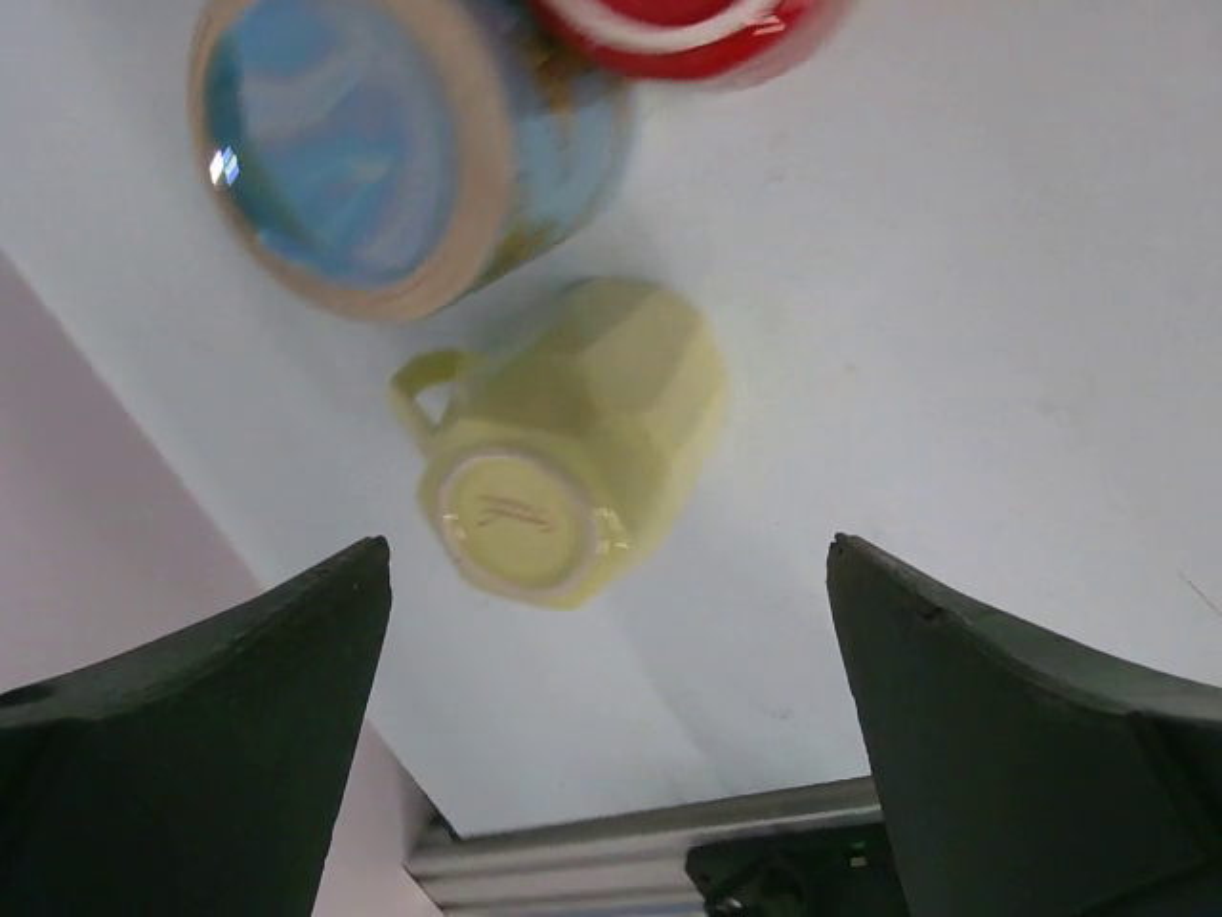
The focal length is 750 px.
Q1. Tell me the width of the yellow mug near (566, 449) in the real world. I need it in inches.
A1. 2.8 in.

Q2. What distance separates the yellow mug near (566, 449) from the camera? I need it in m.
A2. 0.193 m.

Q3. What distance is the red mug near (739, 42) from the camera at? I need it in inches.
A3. 6.4 in.

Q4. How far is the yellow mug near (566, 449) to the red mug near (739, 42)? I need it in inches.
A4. 4.0 in.

